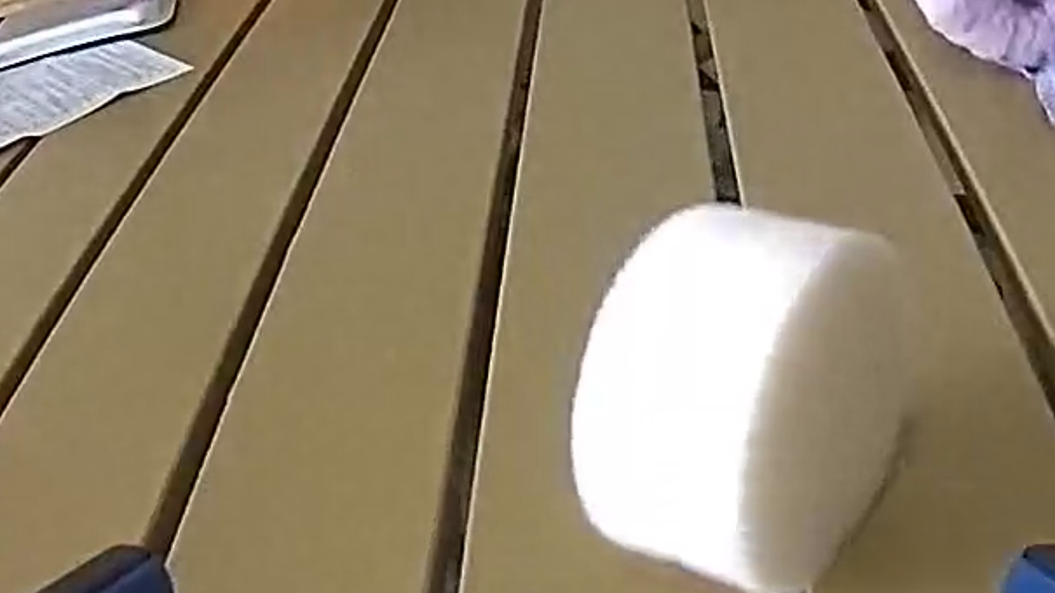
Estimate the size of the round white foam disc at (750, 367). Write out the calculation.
Real span ≈ 5.7 cm
Edge pixels: (684, 566), (799, 222)
Apparent span = sqrt((799 - 684)^2 + (566 - 222)^2) = 363 px
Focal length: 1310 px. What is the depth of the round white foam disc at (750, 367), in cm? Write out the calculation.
Depth = focal length * real span / apparent span = 1310 * 5.7 / 363 = 20.6 cm
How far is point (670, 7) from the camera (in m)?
0.47
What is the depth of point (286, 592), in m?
0.23
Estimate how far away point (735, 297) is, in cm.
19.3
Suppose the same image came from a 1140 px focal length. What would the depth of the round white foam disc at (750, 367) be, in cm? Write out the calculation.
Depth = focal length * real span / apparent span = 1140 * 5.7 / 363 = 17.9 cm
